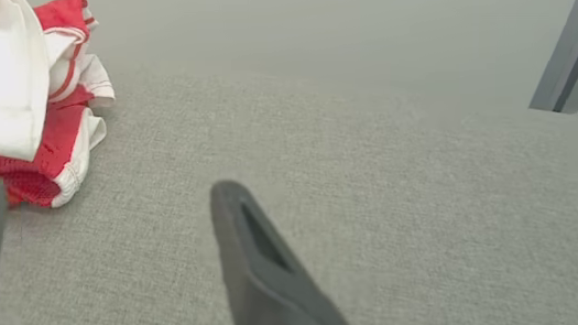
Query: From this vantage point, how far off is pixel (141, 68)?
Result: The camera depth at pixel (141, 68) is 452 millimetres.
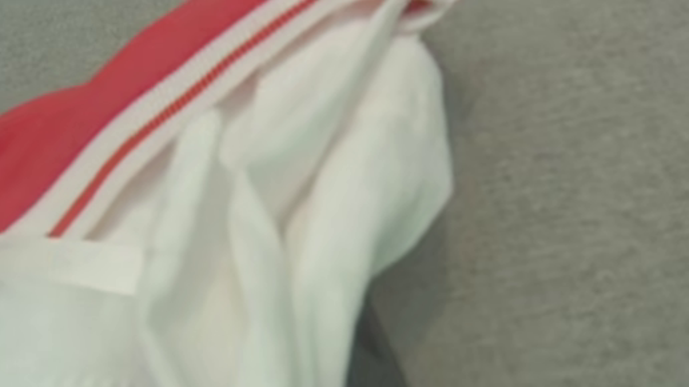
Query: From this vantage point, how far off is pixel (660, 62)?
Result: The camera depth at pixel (660, 62) is 139 millimetres.
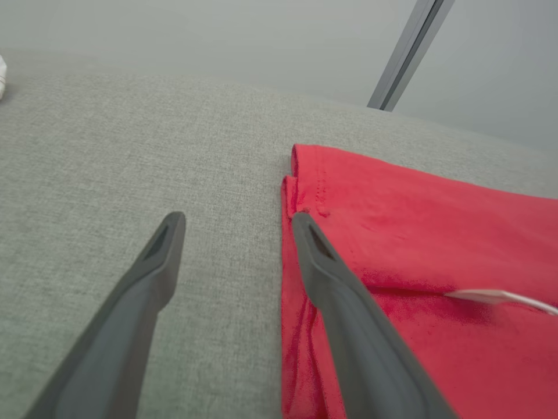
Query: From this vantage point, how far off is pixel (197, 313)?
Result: The camera depth at pixel (197, 313) is 115 millimetres.
